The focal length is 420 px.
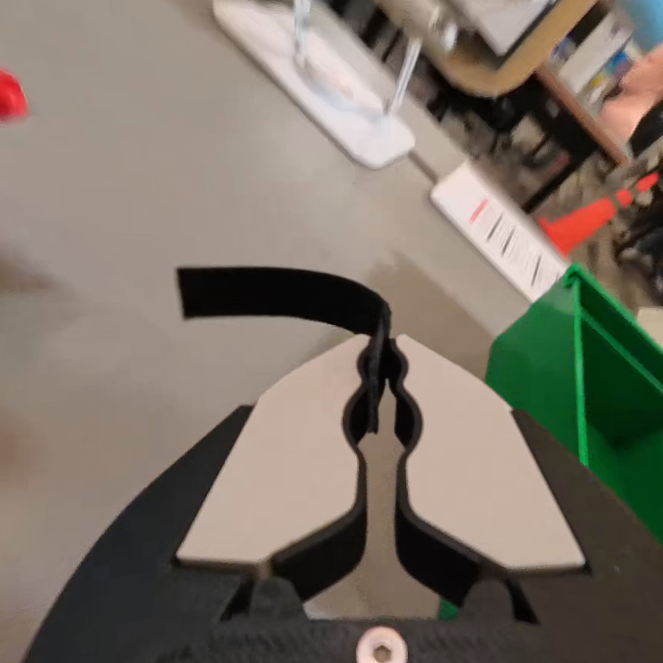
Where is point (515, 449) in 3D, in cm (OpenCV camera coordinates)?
(3.8, 2.4, 8.0)

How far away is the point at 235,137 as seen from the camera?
1.208 feet

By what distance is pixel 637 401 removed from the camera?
1.218 feet

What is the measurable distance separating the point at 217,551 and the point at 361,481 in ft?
0.086

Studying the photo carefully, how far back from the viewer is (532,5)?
1.116 feet

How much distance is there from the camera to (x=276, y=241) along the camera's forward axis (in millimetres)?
321

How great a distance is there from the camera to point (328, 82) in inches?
19.63

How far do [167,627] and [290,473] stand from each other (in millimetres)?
29

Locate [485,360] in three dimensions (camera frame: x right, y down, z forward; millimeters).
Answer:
(146, 29, 376)

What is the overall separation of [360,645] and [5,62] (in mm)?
361

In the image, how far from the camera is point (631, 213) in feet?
15.214

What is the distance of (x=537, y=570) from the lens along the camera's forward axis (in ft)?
0.190

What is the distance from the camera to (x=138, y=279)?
24.6 centimetres

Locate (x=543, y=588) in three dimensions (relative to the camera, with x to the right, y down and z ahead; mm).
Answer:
(31, 38, 56)

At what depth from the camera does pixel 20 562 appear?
0.156 metres
